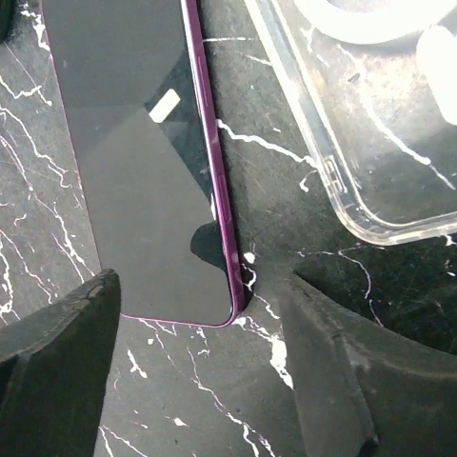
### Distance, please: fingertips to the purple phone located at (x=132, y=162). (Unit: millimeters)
61 mm from the fingertips.

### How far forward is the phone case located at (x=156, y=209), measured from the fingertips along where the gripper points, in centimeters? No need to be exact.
Around 4 cm to go.

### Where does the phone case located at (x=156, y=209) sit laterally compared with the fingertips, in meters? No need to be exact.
Maybe 0.02 m to the left.

